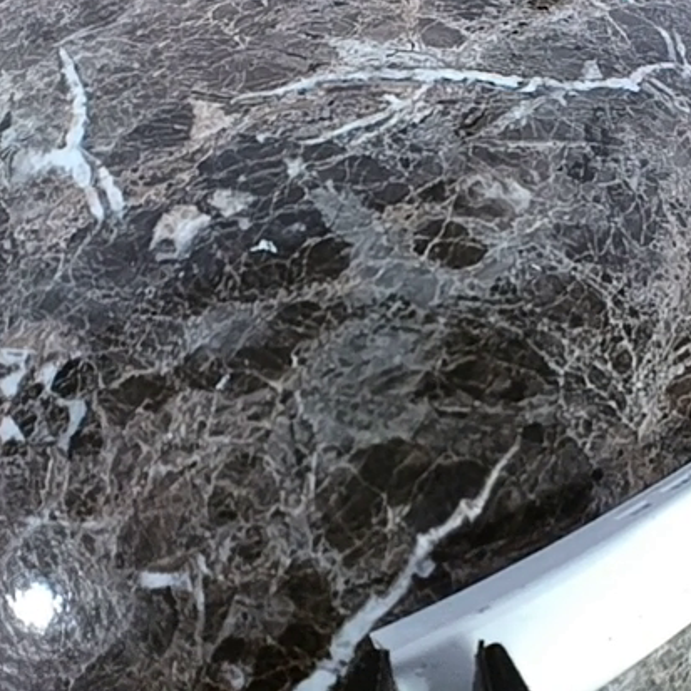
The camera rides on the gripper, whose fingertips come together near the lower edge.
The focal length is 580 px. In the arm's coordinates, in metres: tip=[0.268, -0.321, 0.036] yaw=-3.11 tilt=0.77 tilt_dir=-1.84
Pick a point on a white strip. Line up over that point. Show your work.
White strip: at (358, 626)
Going straight down, the gripper lands at: (434, 669)
Error right in the picture ≈ -0.009 m
Error up in the picture ≈ 0.005 m
Picture right, in the arm's axes = (cos(yaw), sin(yaw)) = (cos(-3.11), sin(-3.11)) = (-1.000, -0.032)
Picture up, in the arm's axes = (-sin(yaw), cos(yaw)) = (0.032, -1.000)
Move = error right · picture right + error up · picture up = -0.009 · (-1.000, -0.032) + 0.005 · (0.032, -1.000) = (0.009, -0.005) m
New position = tip + move = (0.268, -0.321) + (0.009, -0.005) = (0.277, -0.326) m
Distance to move = √(0.009² + (-0.005)²) = 0.010 m
Lined up before the move (within 0.02 m)? 0.010 < 0.02, so yes
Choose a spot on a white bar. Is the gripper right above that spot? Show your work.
White bar: at (593, 601)
Going straight down, the gripper lands at: (434, 669)
Error right in the picture ≈ 0.034 m
Error up in the picture ≈ 0.010 m
Picture right, in the arm's axes = (cos(yaw), sin(yaw)) = (cos(-3.11), sin(-3.11)) = (-1.000, -0.032)
Picture up, in the arm's axes = (-sin(yaw), cos(yaw)) = (0.032, -1.000)
Move = error right · picture right + error up · picture up = 0.034 · (-1.000, -0.032) + 0.010 · (0.032, -1.000) = (-0.034, -0.011) m
New position = tip + move = (0.268, -0.321) + (-0.034, -0.011) = (0.234, -0.332) m
Distance to move = √((-0.034)² + (-0.011)²) = 0.036 m
Lined up (within 0.02 m)? 0.036 ≥ 0.02, so no
